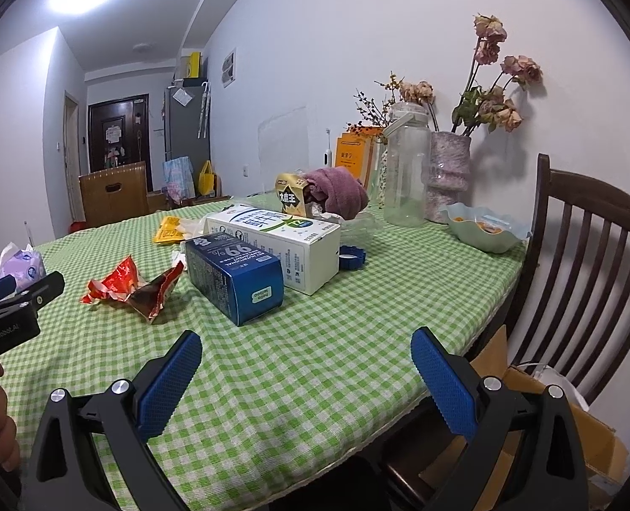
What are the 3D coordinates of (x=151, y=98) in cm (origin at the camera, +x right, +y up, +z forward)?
(-278.9, 272.9, 319.9)

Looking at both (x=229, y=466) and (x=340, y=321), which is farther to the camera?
(x=340, y=321)

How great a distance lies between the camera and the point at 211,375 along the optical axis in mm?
188

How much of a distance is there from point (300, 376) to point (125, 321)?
21.2cm

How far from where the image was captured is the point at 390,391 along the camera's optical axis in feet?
0.587

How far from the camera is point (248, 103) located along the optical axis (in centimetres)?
166.7

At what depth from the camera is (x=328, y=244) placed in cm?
31.5

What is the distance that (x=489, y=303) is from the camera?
0.949 ft

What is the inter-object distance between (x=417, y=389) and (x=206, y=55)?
12.702ft

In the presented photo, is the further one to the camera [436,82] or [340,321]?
[436,82]

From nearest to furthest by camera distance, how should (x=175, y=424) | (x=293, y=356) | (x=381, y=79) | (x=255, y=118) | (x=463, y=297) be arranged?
(x=175, y=424)
(x=293, y=356)
(x=463, y=297)
(x=381, y=79)
(x=255, y=118)

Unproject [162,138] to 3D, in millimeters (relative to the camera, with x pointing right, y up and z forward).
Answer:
(-2619, 2027, 3599)

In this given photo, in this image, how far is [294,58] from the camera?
1117 millimetres

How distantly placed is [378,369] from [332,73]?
116.5 centimetres

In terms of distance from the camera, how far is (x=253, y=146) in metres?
1.750

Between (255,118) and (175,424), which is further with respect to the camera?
(255,118)

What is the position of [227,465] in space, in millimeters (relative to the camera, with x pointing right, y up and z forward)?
(-54, -132, 116)

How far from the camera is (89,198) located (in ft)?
2.947

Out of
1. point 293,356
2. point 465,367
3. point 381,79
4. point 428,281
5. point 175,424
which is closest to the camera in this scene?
point 465,367

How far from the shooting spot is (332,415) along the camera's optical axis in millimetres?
160

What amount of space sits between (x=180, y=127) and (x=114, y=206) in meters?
1.971

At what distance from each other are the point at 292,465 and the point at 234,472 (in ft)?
0.123

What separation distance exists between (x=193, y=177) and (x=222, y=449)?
10.254 feet
